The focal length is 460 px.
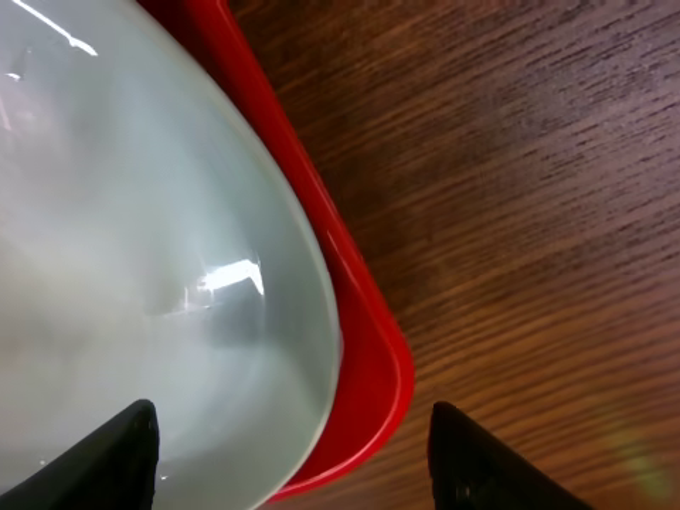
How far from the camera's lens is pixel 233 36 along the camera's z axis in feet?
0.239

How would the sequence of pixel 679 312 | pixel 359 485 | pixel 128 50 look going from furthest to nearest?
pixel 359 485 > pixel 679 312 > pixel 128 50

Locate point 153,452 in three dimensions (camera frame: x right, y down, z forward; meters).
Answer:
(-0.038, 0.040, 0.090)

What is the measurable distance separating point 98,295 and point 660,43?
12.3 centimetres

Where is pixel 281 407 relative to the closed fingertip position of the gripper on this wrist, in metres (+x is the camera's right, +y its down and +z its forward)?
(-0.005, 0.004, 0.020)

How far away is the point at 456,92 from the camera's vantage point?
89 millimetres

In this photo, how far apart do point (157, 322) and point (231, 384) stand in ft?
0.084

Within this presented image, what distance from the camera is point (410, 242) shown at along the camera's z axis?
10.8 centimetres

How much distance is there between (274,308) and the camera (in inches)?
4.01

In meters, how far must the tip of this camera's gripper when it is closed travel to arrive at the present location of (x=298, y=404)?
0.017

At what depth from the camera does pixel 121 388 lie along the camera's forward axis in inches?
4.64

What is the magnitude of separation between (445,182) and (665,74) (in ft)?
0.145

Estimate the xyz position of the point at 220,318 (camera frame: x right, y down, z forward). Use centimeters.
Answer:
(-2.8, 1.5, 10.6)

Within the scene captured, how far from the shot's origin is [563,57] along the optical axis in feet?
0.288

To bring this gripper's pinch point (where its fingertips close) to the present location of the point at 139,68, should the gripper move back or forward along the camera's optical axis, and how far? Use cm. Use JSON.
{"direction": "back", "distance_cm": 2.3}

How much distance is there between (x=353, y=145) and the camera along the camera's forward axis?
9.1 cm

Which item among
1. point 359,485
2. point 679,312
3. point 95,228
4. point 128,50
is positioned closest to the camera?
point 128,50

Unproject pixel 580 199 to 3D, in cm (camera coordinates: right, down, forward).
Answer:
(5.3, -1.2, 10.7)

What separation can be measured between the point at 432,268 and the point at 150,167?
0.223 feet

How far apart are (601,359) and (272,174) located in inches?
4.63

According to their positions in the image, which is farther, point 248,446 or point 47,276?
point 248,446

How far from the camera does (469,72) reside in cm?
8.7

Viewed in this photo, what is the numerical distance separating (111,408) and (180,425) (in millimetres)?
20

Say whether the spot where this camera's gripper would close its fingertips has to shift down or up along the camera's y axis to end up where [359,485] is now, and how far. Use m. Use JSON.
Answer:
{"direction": "down", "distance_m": 0.050}

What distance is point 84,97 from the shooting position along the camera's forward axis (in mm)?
74

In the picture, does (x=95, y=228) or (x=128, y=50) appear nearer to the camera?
(x=128, y=50)
